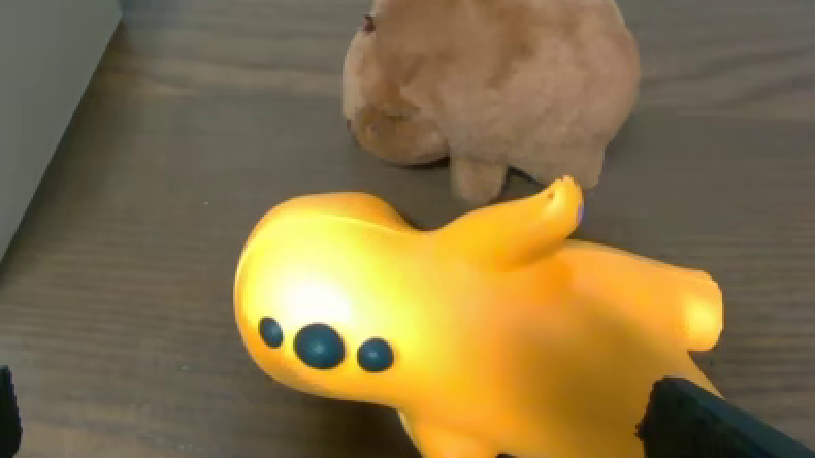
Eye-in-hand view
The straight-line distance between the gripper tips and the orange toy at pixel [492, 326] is eighty-nine millimetres.
